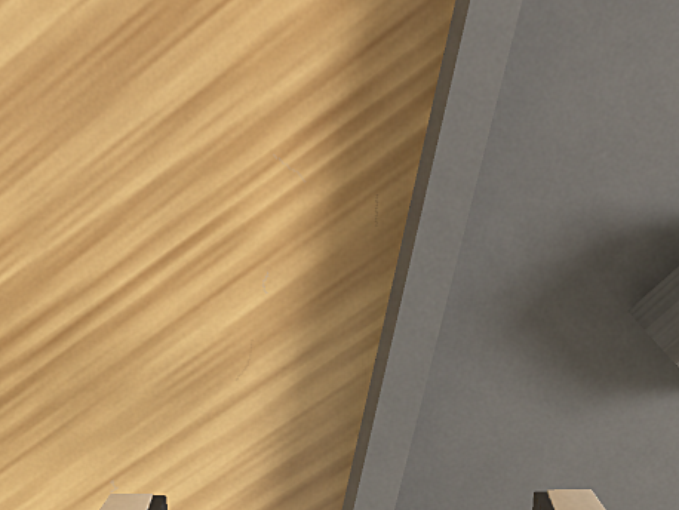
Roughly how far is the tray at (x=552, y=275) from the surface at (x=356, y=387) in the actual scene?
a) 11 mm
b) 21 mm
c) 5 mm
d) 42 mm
d
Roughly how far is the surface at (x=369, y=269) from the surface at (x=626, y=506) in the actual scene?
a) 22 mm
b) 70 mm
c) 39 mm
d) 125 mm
b
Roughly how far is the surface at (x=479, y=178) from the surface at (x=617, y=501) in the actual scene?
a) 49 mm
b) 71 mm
b
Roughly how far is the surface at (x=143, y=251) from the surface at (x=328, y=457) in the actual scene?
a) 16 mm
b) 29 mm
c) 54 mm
c
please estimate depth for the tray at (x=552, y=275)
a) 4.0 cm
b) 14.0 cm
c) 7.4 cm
b
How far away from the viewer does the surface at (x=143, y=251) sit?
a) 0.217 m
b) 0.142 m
b
